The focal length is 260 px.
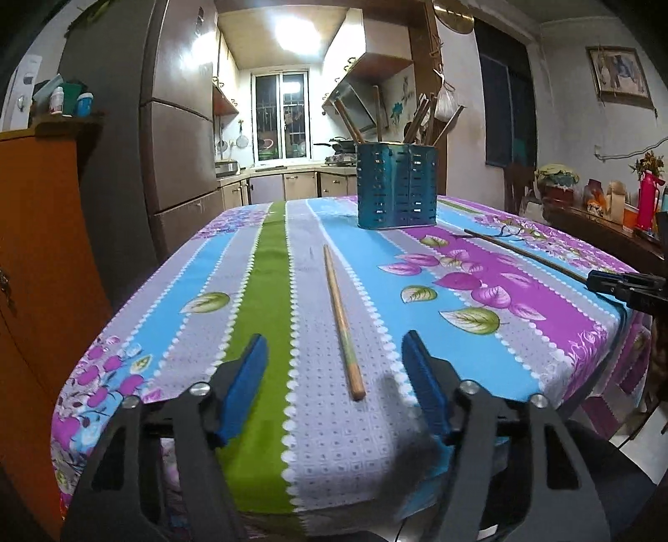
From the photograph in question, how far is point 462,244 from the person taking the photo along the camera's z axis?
0.33m

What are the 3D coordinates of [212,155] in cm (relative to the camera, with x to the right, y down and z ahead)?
(-57.0, -56.4, 100.4)

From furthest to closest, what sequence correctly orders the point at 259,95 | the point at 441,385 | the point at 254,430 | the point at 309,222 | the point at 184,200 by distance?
the point at 259,95 > the point at 184,200 > the point at 309,222 > the point at 254,430 > the point at 441,385

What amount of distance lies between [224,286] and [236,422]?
0.618 feet

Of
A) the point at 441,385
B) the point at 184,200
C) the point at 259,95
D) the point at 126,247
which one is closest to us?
the point at 441,385

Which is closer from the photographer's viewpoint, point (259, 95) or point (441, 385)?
point (441, 385)

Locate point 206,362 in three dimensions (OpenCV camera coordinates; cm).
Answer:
(-8.2, 5.5, 14.2)

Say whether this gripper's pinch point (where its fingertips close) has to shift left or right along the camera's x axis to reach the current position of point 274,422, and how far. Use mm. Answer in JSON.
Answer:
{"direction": "left", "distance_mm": 28}

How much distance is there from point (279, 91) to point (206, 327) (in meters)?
3.77

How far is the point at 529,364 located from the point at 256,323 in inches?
7.51

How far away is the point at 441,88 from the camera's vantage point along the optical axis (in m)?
1.15

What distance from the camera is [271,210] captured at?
2.092ft

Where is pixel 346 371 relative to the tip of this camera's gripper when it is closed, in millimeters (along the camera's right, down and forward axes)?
(7, 18, 6)

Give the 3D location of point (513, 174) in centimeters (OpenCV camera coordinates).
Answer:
(136.1, -77.5, 149.5)

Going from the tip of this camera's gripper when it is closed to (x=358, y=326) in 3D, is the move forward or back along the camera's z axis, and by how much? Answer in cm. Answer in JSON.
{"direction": "forward", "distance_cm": 4.5}

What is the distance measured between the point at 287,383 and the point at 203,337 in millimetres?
80

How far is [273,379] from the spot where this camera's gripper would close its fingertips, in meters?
0.04

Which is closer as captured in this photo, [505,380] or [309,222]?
[505,380]

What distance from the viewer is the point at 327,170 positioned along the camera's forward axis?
2.14m

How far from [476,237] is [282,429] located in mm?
382

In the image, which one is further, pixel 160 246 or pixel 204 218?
pixel 204 218

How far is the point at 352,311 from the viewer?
193mm

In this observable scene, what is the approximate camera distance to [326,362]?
0.470 ft

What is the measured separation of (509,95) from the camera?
4.321ft

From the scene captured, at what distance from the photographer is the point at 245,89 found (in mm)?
2621

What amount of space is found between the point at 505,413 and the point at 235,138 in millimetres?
3652

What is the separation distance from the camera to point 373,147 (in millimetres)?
357
